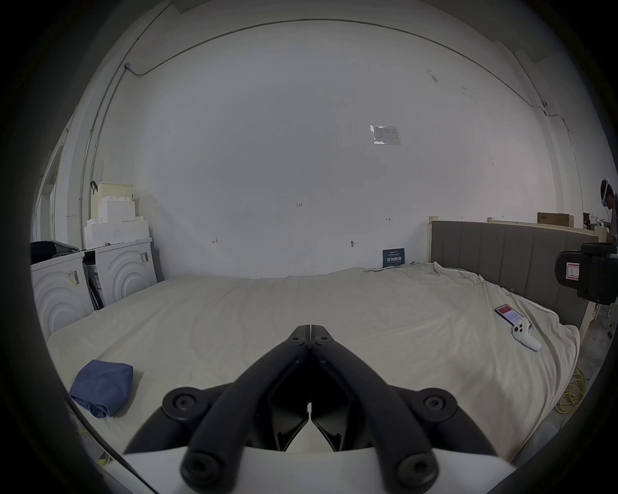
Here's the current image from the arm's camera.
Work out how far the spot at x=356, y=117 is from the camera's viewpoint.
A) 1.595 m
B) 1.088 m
B
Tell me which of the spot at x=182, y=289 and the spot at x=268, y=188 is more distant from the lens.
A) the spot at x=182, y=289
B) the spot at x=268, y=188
B
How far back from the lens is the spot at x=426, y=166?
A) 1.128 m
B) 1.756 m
A
